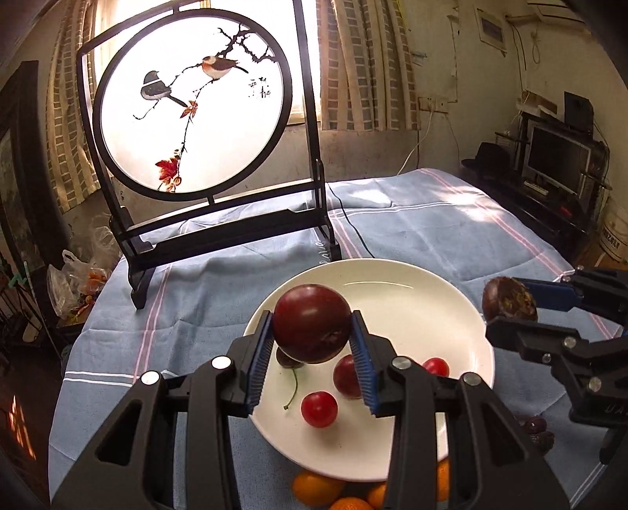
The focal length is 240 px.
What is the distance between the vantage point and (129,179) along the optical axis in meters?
0.266

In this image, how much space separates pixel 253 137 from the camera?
1.025ft

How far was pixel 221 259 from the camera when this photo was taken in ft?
1.284

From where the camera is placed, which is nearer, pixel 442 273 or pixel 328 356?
pixel 328 356

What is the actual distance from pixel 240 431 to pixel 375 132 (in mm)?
1148

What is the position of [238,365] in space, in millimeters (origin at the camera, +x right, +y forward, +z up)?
(-26, 78, -39)

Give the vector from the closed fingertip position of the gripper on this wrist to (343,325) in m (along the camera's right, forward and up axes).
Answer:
(0.015, -0.026, 0.004)

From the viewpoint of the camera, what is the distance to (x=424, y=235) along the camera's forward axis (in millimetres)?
400

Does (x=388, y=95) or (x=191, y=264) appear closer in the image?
(x=191, y=264)

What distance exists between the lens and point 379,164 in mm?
1066

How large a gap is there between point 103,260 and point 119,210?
77.2 cm

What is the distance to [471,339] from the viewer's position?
0.205m

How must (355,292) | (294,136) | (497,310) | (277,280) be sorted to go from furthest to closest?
(294,136) > (277,280) > (355,292) > (497,310)

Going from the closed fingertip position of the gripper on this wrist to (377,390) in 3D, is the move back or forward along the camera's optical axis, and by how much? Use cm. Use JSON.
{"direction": "back", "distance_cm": 6.2}

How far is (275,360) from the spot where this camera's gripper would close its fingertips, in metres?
0.129

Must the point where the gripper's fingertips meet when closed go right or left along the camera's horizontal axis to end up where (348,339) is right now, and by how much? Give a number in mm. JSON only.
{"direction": "right", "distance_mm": 19}

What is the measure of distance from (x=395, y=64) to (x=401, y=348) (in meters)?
0.995

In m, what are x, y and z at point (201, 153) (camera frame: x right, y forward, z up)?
(-0.155, 0.298, 0.150)

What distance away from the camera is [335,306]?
105 mm

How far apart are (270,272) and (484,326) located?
0.991ft

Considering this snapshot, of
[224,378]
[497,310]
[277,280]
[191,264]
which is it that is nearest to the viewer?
[224,378]

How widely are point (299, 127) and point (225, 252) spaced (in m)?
0.758

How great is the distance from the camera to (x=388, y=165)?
1.070 meters

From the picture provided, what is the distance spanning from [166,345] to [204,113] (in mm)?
313

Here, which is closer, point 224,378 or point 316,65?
point 224,378

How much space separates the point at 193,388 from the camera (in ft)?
0.202

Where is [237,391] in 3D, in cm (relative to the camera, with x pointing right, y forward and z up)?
(-2.3, 6.7, -4.3)
